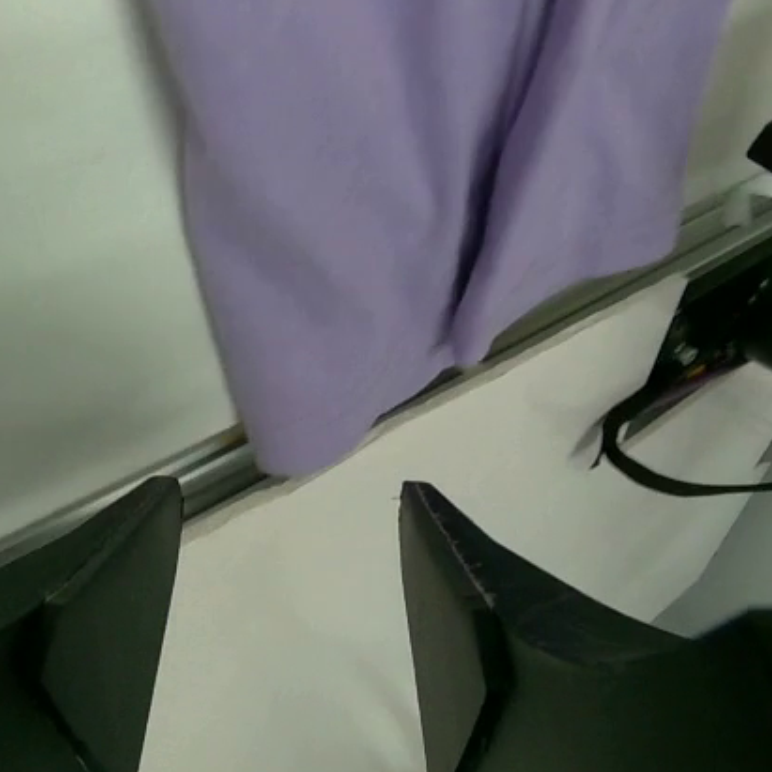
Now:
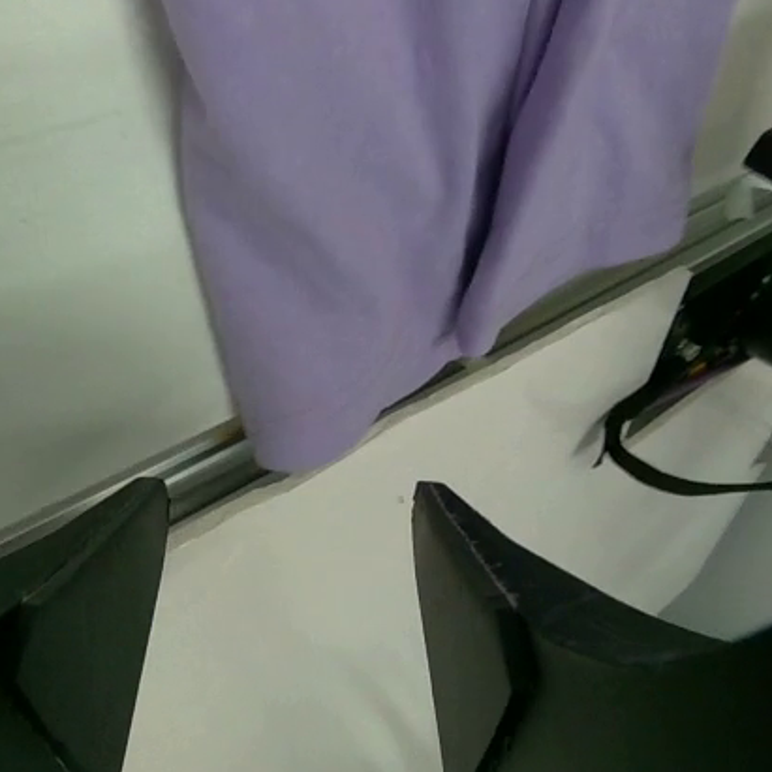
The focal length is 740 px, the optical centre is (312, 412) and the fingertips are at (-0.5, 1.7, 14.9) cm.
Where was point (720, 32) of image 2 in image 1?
[708, 49]
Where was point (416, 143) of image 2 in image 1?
[408, 168]
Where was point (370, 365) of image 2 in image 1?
[367, 374]
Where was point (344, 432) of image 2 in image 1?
[342, 438]
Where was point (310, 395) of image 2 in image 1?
[308, 404]
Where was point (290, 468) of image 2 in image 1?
[288, 472]
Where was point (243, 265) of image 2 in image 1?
[244, 284]
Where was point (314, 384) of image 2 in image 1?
[313, 393]
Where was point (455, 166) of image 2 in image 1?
[446, 188]
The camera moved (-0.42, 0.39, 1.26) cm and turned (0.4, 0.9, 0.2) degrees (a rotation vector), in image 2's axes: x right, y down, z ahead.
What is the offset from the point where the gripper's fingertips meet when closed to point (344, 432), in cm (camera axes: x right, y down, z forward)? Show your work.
Same point in image 1: (342, 438)
Lens distortion: small
With the camera's turn undone = (342, 438) rotated by (-0.4, -0.9, -0.2) degrees = (330, 443)
Parallax in x = 330 - 344 = -14 px
Pixels from centre = 330 - 312 = 18 px
Depth = (focal length × move right - pixels from centre × move ahead) / parallax = (740 × (-0.42) - 18 × 1.26) / (-14) = (-310.8 - 22.68) / (-14) = -333.48 / (-14) = 23.8 cm
Right of the camera = (x - centre x) × depth / focal length = (344 - 312) × 23.8 / 740 = 1.0 cm
Down from the camera = (y - centre y) × depth / focal length = (432 - 412) × 23.8 / 740 = 0.6 cm
Offset = (right, down, depth) - fingertips = (1.0, 0.6, 23.8) - (-0.5, 1.7, 14.9) = (1.5, -1.1, 8.9) cm
Between the fingers? no
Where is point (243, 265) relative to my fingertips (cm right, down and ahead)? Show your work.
Same point in image 1: (244, 284)
Lens distortion: small
With the camera's turn undone = (244, 284) rotated by (-0.4, -0.9, -0.2) degrees = (232, 289)
Parallax in y = 289 - 265 = 24 px
Pixels from centre = 289 - 412 = -123 px
Depth = (focal length × move down - pixels from centre × move ahead) / parallax = (740 × 0.39 - (-123) × 1.26) / 24 = (288.6 - (-154.98)) / 24 = 443.58 / 24 = 18.5 cm
Right of the camera = (x - centre x) × depth / focal length = (243 - 312) × 18.5 / 740 = -1.7 cm
Down from the camera = (y - centre y) × depth / focal length = (265 - 412) × 18.5 / 740 = -3.7 cm
Offset = (right, down, depth) - fingertips = (-1.7, -3.7, 18.5) - (-0.5, 1.7, 14.9) = (-1.2, -5.4, 3.6) cm
Between the fingers? no
